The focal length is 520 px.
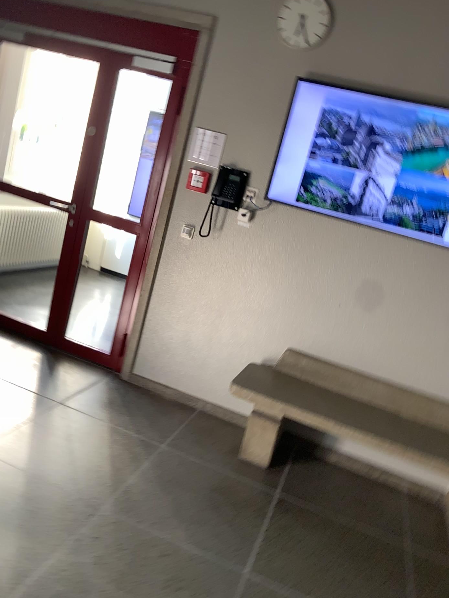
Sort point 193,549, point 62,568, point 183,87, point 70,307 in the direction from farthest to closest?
point 70,307 > point 183,87 > point 193,549 > point 62,568

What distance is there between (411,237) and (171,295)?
157cm

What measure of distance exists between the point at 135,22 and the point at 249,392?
2491 mm

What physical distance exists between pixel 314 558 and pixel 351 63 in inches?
105

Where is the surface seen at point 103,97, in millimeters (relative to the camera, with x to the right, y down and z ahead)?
(-821, -1376, 3524)

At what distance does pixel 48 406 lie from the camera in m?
3.05

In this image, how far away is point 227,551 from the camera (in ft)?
7.39

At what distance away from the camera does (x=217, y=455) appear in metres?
3.03

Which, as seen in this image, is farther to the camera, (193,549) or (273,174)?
(273,174)

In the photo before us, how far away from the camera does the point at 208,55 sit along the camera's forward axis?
324cm

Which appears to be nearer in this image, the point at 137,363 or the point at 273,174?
the point at 273,174

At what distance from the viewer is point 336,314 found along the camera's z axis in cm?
322

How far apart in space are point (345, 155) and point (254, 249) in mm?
795

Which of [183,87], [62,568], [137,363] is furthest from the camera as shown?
[137,363]

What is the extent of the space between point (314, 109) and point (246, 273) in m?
1.07

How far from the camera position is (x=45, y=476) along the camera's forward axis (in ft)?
7.91

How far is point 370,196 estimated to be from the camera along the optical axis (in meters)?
3.00

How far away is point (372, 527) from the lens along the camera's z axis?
8.93 ft

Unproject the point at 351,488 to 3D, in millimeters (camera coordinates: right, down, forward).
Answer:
(750, 1129, 3078)

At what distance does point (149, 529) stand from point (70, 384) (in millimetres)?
1402

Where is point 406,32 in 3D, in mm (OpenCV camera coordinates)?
(1020, -1499, 2904)

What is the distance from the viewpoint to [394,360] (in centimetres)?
315
